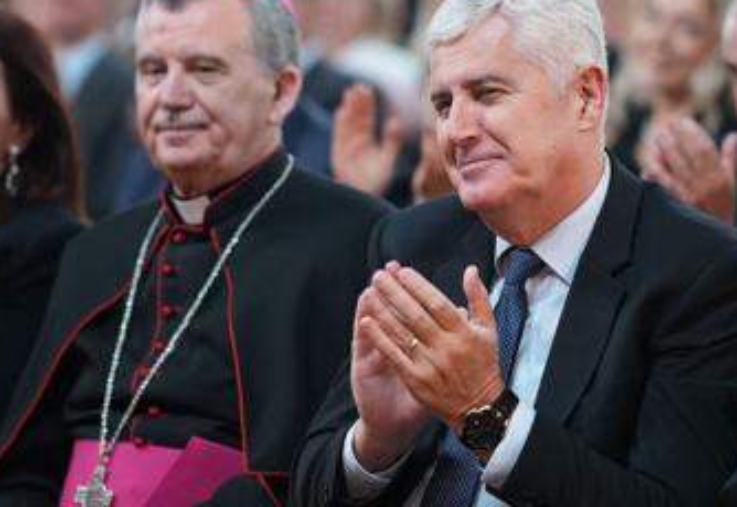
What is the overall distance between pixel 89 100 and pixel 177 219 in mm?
2342

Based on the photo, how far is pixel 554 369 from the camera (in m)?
2.72

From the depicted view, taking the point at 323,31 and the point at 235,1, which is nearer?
the point at 235,1

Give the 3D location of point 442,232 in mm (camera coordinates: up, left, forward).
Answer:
(27, -97, 2960)

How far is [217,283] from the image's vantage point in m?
3.27

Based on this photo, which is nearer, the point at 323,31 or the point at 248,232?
the point at 248,232

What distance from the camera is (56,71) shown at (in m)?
3.76

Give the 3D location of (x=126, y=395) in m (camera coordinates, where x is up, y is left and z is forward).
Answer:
(-0.20, 0.35, 3.27)

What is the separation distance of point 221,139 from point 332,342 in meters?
0.35

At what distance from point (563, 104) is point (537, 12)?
0.39 ft

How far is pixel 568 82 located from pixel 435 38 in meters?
0.18

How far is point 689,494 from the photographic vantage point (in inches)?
103

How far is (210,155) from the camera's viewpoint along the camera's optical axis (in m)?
3.29

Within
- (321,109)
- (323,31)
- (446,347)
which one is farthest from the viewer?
(323,31)

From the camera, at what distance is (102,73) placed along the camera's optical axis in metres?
5.71

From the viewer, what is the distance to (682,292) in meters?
2.70

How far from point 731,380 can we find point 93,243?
1120 millimetres

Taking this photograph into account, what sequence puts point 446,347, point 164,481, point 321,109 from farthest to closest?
point 321,109, point 164,481, point 446,347

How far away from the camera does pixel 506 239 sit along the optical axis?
2825 mm

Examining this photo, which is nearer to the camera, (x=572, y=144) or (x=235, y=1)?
(x=572, y=144)

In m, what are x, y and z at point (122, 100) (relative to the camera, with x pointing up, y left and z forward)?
(0.38, 0.60, 5.59)

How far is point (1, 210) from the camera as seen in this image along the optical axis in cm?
364

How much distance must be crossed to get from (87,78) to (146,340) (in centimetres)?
258
